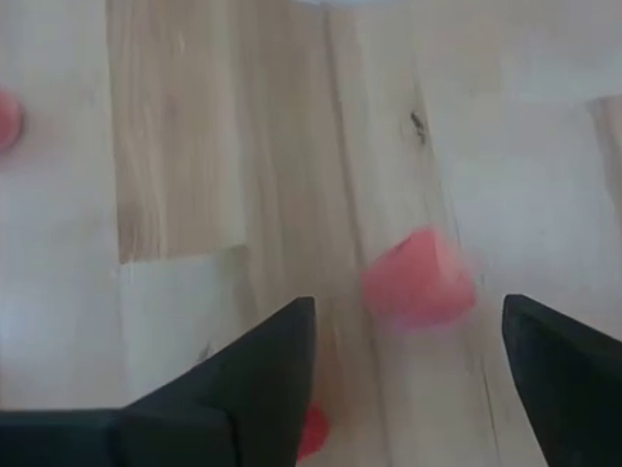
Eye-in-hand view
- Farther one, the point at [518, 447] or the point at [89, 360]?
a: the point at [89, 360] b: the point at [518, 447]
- a: the point at [89, 360]
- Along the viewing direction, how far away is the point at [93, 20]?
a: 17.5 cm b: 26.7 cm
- a: 17.5 cm
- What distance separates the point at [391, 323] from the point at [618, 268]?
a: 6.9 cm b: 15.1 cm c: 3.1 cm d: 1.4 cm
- a: 6.9 cm
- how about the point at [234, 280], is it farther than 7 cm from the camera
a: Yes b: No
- a: Yes
